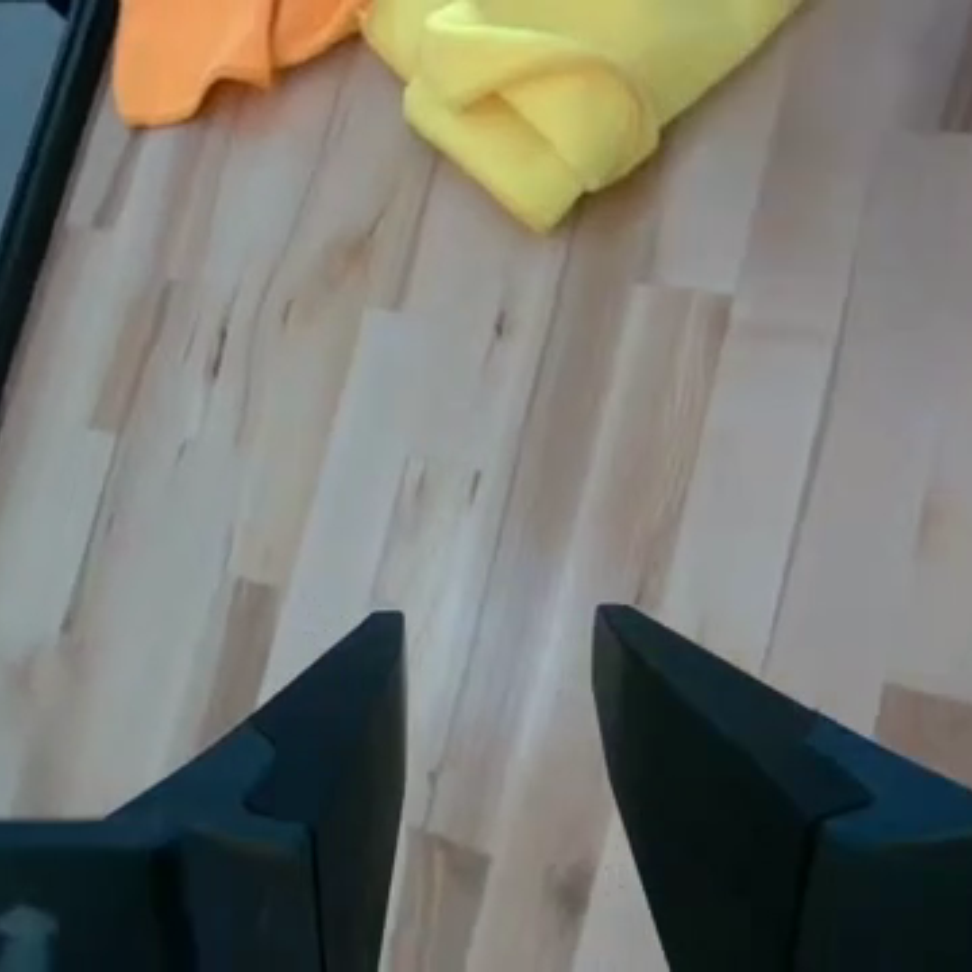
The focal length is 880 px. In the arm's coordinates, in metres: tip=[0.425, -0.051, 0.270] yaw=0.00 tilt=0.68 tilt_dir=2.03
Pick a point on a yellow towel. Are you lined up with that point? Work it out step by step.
Yellow towel: at (552, 82)
Spot straight below the gripper: (665, 697)
Offset right in the image: about -0.027 m
Offset up in the image: about 0.269 m
Image right, in the arm's axes = (cos(yaw), sin(yaw)) = (cos(0.00), sin(0.00)) = (1.000, 0.000)
Image up, in the arm's axes = (-sin(yaw), cos(yaw)) = (0.000, 1.000)
Move = offset right * image right + offset up * image up = -0.027 * (1.000, 0.000) + 0.269 * (0.000, 1.000) = (-0.027, 0.269) m
New position = tip + move = (0.425, -0.051) + (-0.027, 0.269) = (0.398, 0.218) m
Distance to move = sqrt((-0.027)^2 + 0.269^2) = 0.270 m
Lined up (within 0.02 m)? 0.270 >= 0.02, so no
